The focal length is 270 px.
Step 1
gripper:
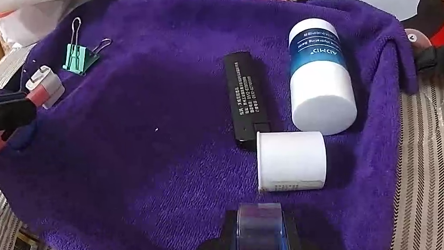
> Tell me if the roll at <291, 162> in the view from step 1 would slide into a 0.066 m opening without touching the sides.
Yep
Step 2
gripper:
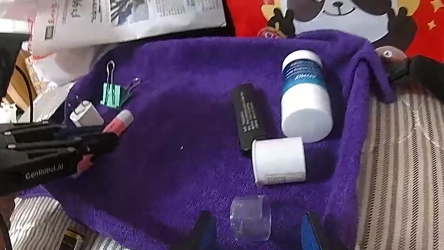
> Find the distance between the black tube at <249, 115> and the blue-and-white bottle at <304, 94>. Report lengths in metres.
0.050 m
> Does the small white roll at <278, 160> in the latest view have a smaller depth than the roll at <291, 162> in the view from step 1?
Nope
